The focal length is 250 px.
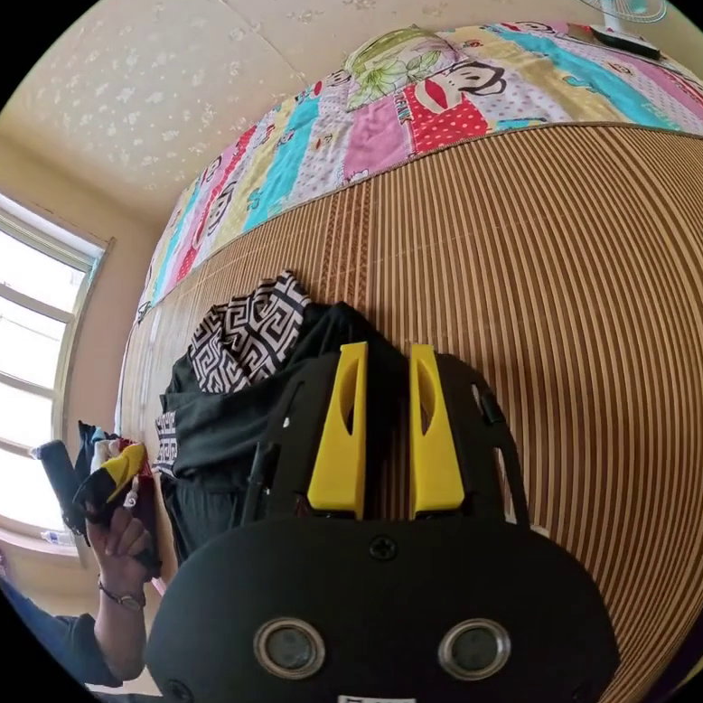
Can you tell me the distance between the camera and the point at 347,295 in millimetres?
238

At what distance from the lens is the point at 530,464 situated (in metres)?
0.122

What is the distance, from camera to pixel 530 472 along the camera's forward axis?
120 millimetres

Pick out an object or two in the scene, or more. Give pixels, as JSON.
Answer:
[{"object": "bamboo mat", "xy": [627, 317]}, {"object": "colourful cartoon bedsheet", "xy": [455, 109]}, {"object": "long sleeve", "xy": [220, 426]}, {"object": "window", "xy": [4, 344]}]

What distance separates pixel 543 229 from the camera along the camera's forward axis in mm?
146

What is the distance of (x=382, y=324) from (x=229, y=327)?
212 millimetres

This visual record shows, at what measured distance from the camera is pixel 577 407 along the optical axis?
113 millimetres

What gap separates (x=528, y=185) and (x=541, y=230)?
0.177 feet

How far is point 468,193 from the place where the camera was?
7.43 inches

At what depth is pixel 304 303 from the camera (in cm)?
24.2

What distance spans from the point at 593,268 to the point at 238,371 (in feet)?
1.145

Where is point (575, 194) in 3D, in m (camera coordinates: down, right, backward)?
(-0.135, 0.183, -0.132)

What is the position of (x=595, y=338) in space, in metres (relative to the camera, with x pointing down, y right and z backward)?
(-0.009, 0.157, -0.114)

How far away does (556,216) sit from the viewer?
0.140m

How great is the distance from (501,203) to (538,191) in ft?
0.124
